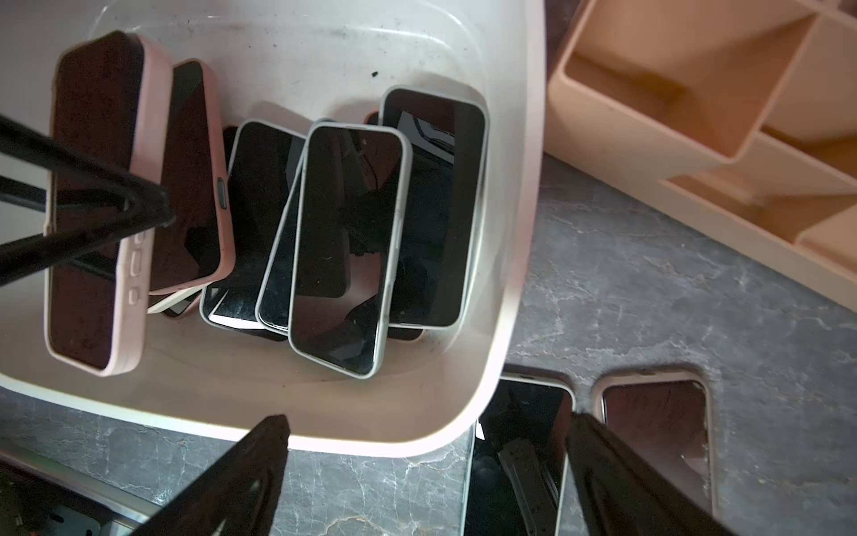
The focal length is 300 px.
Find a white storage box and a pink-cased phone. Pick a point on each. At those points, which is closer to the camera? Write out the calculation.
White storage box: at (314, 58), depth ≈ 23.2 cm
Pink-cased phone: at (180, 270), depth ≈ 20.6 cm
Comparison: 20.6 < 23.2
Closer to the camera: pink-cased phone
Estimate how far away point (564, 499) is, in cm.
24.1
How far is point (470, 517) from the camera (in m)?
0.240
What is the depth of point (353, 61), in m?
0.229
